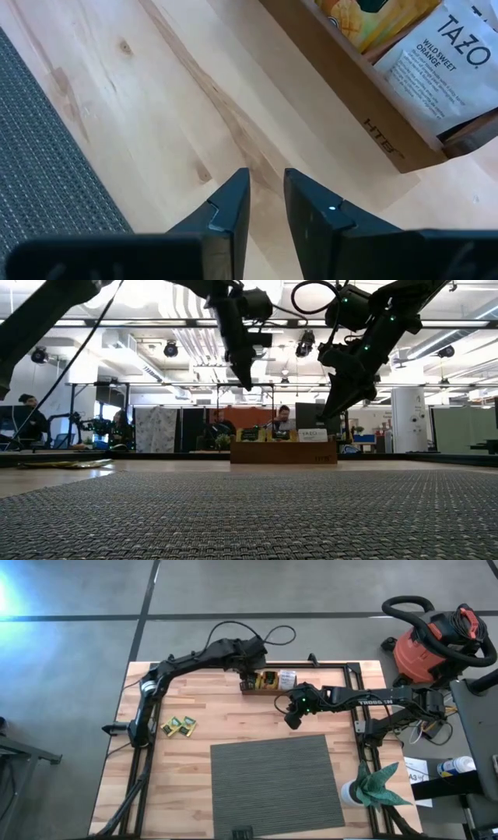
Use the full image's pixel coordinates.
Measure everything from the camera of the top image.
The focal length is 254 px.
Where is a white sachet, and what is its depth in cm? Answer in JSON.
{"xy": [436, 66], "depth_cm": 15.5}
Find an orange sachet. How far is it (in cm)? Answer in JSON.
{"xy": [359, 19], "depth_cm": 17.5}
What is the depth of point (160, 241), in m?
0.033
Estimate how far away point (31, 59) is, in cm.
24.6
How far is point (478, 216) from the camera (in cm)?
18.5
